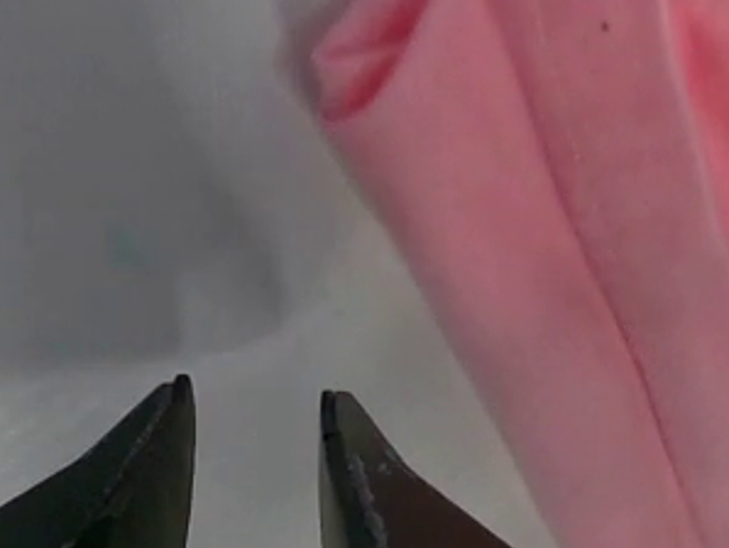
**Find the real distance, not the image one, between point 280,480 and point 77,505.**
The distance is about 9 cm.

**Find the real distance, not the image one, between point 204,20 and point 113,272.**
The distance is about 4 cm.

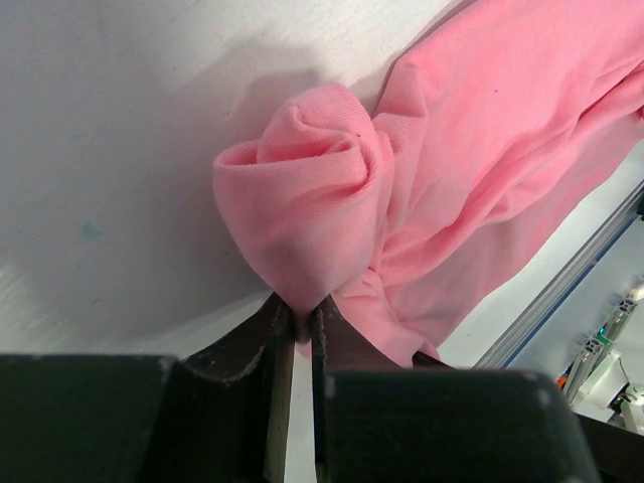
**Find the real distance, not the image one, between point 244,142 and point 366,102.**
The distance is about 5 cm.

**Find the real distance, not the image one, between point 307,323 and point 100,52.**
The distance is about 10 cm.

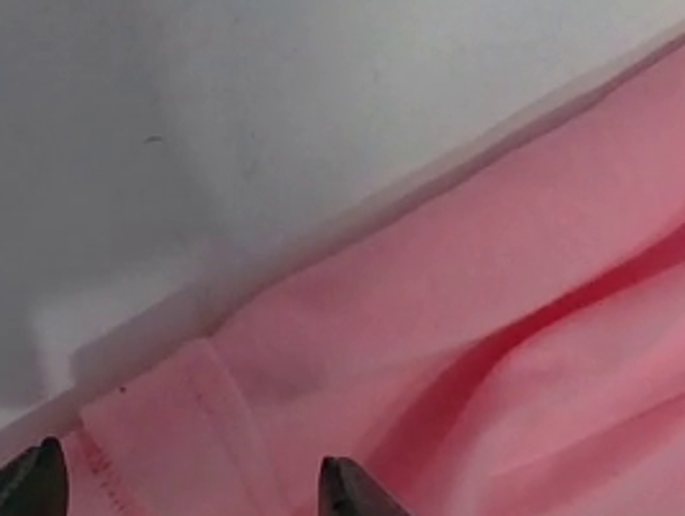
**Find the real distance, not the image one, between point 545,11 and point 219,489.**
The distance is about 9 cm.

**Find the real distance, not the image one, between point 16,96 and point 198,401.**
The distance is about 6 cm.

